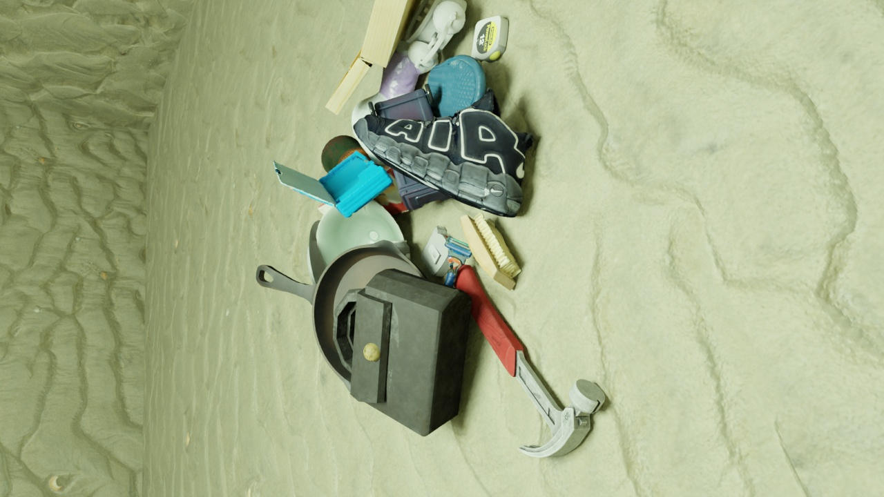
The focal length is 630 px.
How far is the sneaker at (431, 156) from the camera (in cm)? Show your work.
Opposite edges: (357, 121), (523, 180)
Physical size parallel to the image plane ~ 23.4 cm
Size in the image = sqrt((523 - 357)**2 + (180 - 121)**2) = 176 px
Depth = focal length * physical size / size in the image = 630 * 23.4 / 176 = 83.8 cm
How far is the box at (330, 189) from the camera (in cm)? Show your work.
Opposite edges: (274, 161), (361, 207)
Physical size parallel to the image plane ~ 15.9 cm
Size in the image = sqrt((361 - 274)**2 + (207 - 161)**2) = 98 px
Depth = focal length * physical size / size in the image = 630 * 15.9 / 98 = 102.2 cm
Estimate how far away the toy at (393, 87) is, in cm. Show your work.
Opposite edges: (434, 37), (353, 131)
Physical size parallel to the image plane ~ 21.5 cm
Size in the image = sqrt((434 - 353)**2 + (131 - 37)**2) = 124 px
Depth = focal length * physical size / size in the image = 630 * 21.5 / 124 = 109.2 cm
